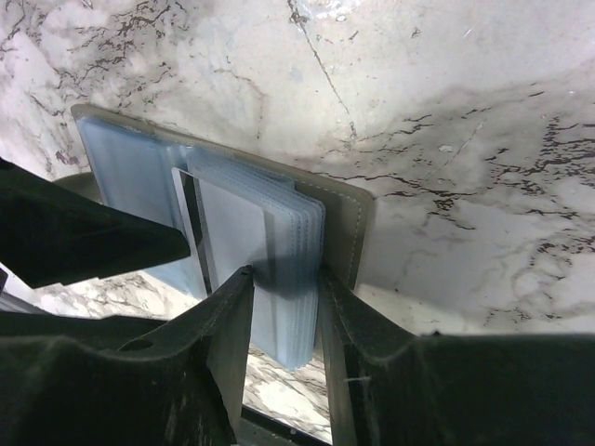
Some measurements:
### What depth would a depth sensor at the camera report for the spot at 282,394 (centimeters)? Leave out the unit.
24.2

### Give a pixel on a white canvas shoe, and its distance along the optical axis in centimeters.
Not in this picture.

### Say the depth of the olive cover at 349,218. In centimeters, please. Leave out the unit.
13.2

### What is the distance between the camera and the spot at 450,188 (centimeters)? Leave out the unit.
10.9

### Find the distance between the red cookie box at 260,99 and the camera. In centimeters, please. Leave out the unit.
Can't see any red cookie box.

